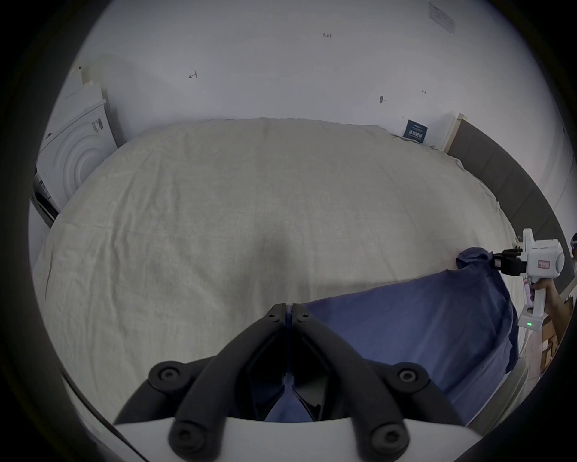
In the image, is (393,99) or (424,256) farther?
(393,99)

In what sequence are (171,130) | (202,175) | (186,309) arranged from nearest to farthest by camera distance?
(186,309)
(202,175)
(171,130)

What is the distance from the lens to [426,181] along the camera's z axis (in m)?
0.409

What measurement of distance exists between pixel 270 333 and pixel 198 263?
0.179 meters

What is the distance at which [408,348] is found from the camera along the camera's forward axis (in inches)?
5.77

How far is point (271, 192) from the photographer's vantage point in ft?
1.005

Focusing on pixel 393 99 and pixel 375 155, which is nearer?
pixel 375 155

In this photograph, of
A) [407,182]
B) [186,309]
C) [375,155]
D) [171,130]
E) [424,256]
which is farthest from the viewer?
[171,130]

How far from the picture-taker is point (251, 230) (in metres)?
0.252

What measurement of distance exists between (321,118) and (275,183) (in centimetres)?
68.7

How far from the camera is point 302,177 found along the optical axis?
34.3 centimetres

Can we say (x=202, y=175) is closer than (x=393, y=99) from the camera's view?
Yes

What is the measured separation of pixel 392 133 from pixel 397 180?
2.258 ft

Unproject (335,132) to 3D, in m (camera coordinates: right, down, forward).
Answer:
(0.182, -0.388, 0.578)

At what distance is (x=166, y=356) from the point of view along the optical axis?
0.132 meters

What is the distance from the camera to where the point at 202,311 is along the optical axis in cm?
17.6

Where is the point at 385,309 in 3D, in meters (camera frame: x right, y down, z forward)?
(0.120, 0.097, 0.176)

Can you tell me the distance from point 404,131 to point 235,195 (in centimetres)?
108.5

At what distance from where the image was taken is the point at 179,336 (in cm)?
15.1

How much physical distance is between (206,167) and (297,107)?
640 millimetres

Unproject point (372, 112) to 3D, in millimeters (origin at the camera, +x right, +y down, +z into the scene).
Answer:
(457, -649, 708)

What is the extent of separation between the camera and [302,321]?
0.281ft

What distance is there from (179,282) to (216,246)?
75 mm
